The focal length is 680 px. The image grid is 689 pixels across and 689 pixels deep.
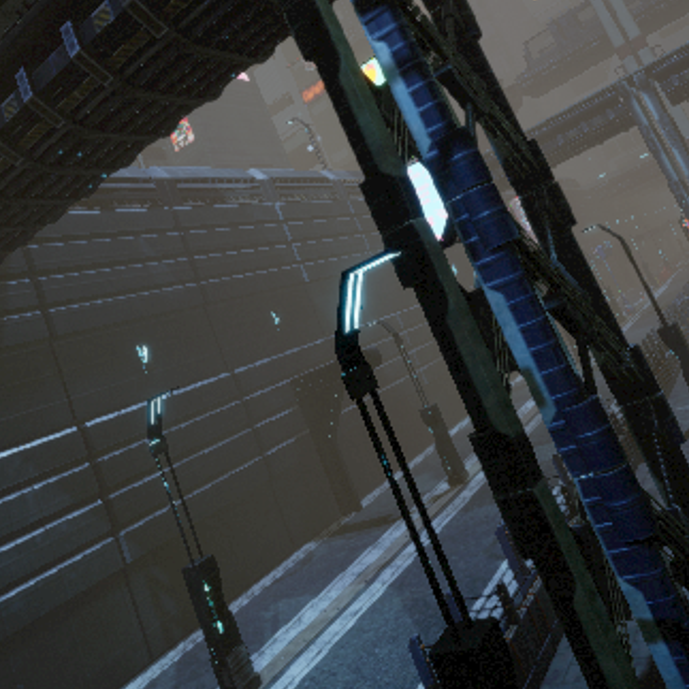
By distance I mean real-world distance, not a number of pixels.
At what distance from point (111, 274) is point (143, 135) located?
8808 mm

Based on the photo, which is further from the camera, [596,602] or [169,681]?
[169,681]

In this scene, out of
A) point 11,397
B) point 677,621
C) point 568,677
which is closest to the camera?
point 677,621

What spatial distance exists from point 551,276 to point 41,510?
44.5 feet

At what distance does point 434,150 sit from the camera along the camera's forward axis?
7.10 meters

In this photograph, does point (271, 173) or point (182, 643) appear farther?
point (271, 173)

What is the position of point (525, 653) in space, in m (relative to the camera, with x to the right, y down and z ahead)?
(2.41, 4.02, 10.29)

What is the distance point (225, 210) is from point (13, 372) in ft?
35.1

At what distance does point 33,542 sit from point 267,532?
25.6 ft

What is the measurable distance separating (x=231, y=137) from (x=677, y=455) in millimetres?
42179

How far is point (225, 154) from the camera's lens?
4494cm

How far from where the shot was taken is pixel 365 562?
741 inches

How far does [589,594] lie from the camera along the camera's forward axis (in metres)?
7.45

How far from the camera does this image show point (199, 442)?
20829 millimetres

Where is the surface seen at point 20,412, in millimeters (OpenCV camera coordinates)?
(-7951, 1524, 16837)

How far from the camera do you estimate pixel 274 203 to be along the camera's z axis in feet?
93.9

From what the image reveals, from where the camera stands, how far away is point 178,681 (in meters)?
16.0

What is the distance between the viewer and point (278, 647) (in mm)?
15587

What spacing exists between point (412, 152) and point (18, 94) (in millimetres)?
6779

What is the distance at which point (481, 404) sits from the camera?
7478mm

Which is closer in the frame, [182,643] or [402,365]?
[182,643]

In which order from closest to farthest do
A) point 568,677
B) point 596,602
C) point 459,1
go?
point 596,602 → point 459,1 → point 568,677

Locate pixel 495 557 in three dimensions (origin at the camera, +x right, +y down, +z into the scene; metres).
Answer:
(3.09, 4.22, 15.41)
